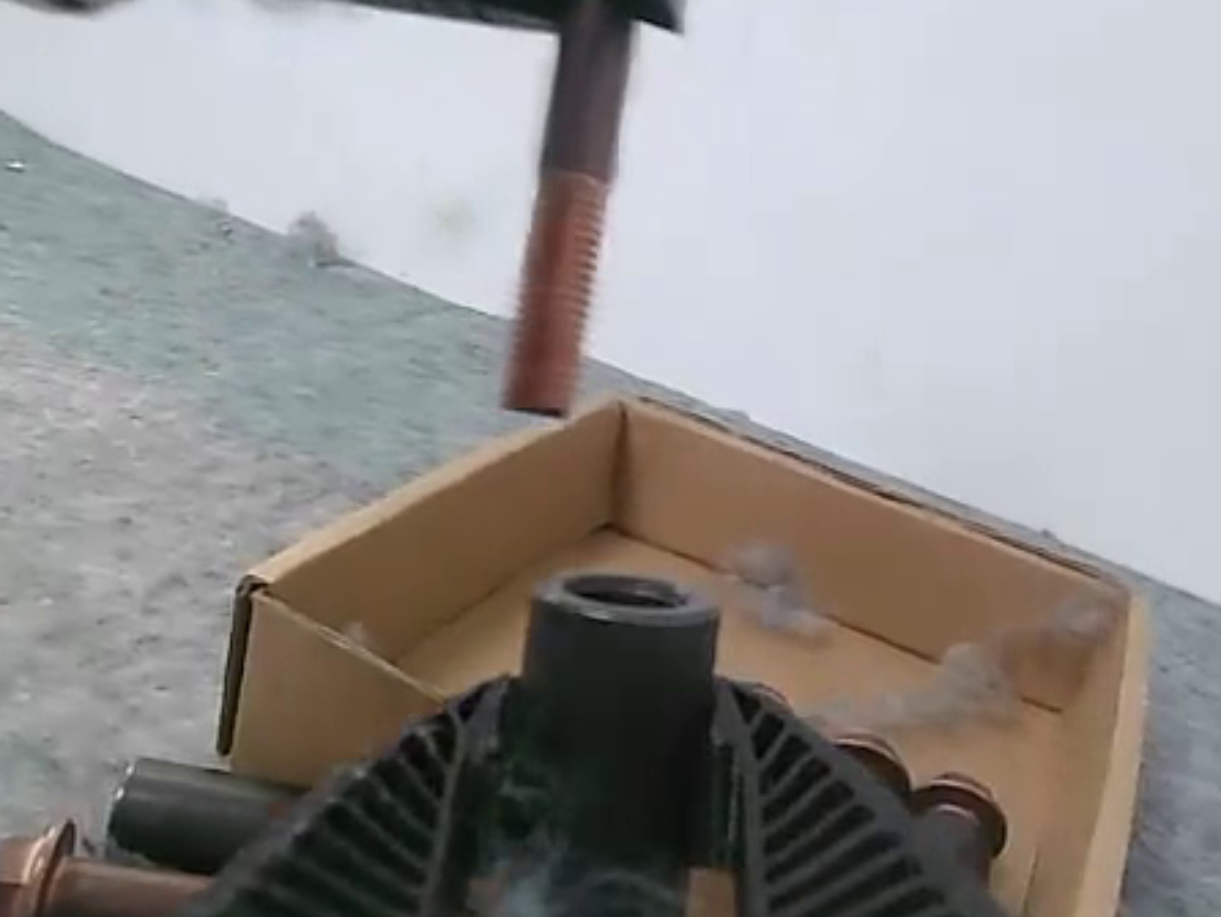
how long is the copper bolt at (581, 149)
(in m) 0.050 m
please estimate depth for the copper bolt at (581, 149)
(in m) 0.153 m
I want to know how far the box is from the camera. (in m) 0.276 m
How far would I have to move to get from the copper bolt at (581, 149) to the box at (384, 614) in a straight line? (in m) 0.152 m
